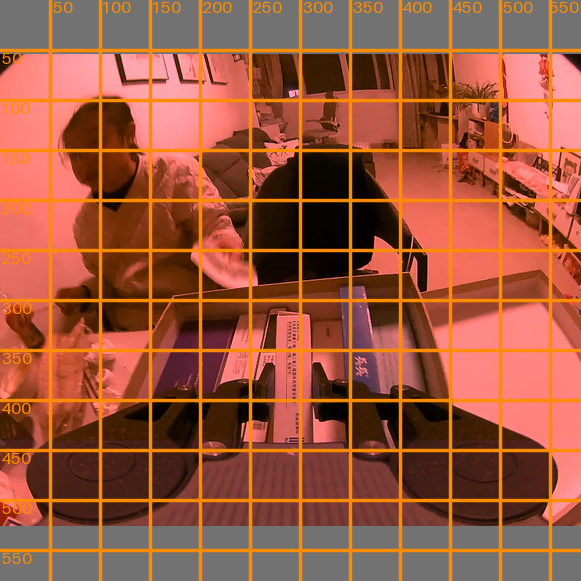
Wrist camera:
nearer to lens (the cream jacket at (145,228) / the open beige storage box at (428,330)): the open beige storage box
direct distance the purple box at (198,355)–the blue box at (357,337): 0.144 metres
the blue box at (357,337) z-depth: 0.188 metres
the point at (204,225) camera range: 0.604 metres
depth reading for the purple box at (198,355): 0.237 metres
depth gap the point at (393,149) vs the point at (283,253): 2.784 metres
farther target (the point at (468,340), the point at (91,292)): the point at (91,292)
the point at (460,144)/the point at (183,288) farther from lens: the point at (460,144)
